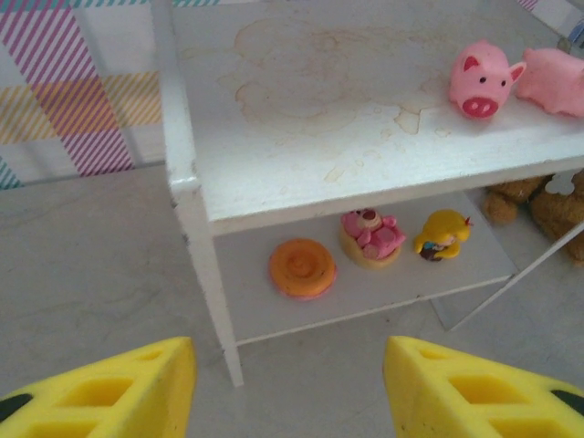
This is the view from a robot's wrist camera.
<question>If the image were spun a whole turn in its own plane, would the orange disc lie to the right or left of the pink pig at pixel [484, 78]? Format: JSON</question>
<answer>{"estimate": "left"}</answer>
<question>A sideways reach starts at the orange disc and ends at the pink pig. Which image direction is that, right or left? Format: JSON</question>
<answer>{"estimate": "right"}</answer>
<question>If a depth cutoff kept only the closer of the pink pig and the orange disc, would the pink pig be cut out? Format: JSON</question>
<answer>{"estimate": "no"}</answer>
